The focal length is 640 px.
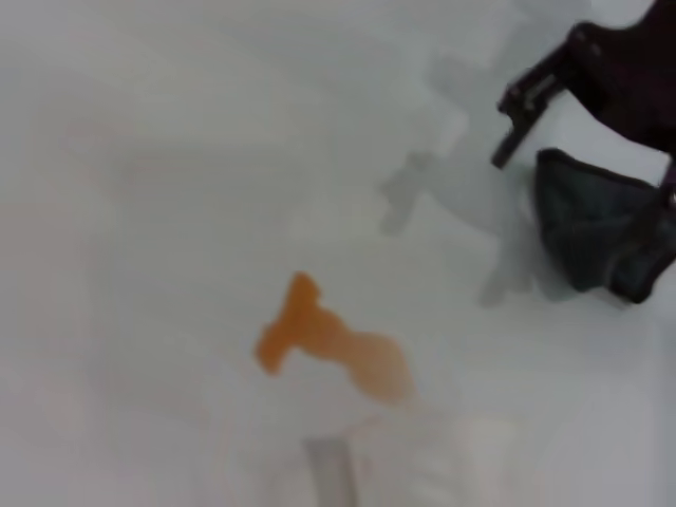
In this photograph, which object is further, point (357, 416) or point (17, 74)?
point (17, 74)

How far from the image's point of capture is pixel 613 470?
330mm

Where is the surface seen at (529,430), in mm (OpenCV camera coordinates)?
(100, 88, 328)

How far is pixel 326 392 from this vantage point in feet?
1.001

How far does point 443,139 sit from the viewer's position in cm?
42.9

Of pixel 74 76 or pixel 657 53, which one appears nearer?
pixel 657 53

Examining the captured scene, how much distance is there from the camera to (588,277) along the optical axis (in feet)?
1.216

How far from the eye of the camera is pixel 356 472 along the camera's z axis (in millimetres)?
288

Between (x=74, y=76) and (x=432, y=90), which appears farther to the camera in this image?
(x=432, y=90)

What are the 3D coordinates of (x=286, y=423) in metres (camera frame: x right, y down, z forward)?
(-0.020, 0.075, 0.291)

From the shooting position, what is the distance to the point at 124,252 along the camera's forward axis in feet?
1.027

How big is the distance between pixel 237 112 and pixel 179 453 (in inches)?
8.09

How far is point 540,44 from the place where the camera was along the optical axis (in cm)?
52.6

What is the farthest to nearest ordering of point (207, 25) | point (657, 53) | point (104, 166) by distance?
point (207, 25) > point (104, 166) > point (657, 53)

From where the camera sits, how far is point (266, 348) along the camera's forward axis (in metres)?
0.308

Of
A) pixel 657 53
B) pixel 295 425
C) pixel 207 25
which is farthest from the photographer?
pixel 207 25

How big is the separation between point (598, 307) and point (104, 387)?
0.923 ft

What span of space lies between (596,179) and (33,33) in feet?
1.174

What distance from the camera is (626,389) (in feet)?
1.186

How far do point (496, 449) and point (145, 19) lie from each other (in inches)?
12.82

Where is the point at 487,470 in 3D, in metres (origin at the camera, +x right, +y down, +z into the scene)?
(0.075, 0.102, 0.309)

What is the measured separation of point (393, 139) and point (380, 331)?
141 millimetres

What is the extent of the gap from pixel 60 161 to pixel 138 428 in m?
0.147
